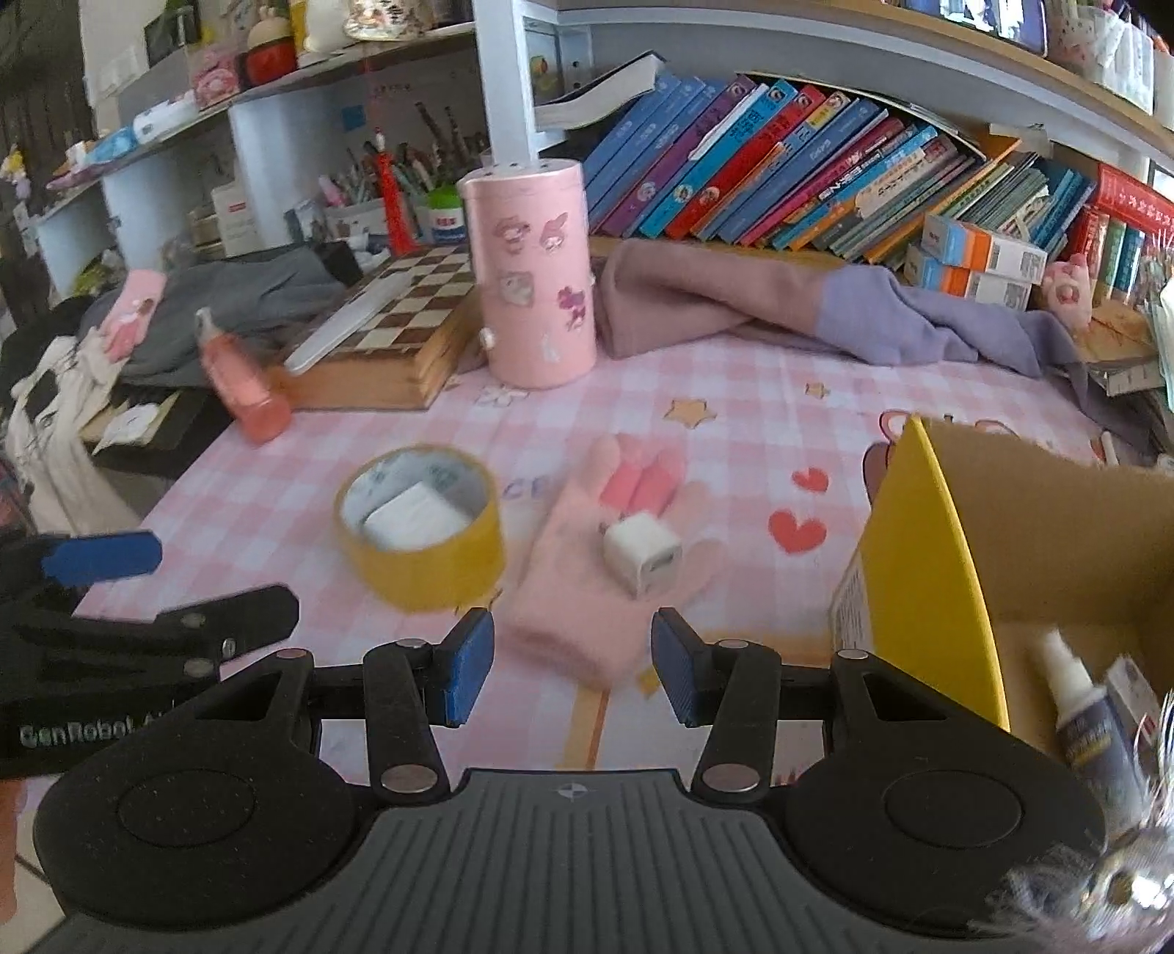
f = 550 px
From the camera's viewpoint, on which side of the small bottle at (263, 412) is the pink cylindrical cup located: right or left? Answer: right
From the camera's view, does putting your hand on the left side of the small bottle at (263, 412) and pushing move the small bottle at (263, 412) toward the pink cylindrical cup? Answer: yes
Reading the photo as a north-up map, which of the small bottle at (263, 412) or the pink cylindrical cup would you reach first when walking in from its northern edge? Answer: the pink cylindrical cup
